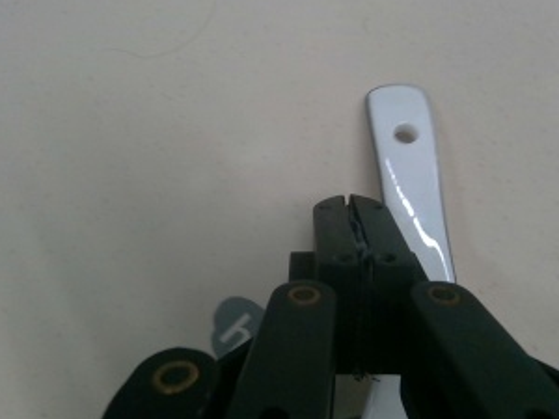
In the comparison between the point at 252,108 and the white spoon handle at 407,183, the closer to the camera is the white spoon handle at 407,183.
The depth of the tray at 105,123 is 13.7 cm.
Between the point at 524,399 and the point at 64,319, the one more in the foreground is the point at 524,399.
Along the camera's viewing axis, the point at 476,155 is 11.2 cm out.
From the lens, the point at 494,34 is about 11.9 cm away.
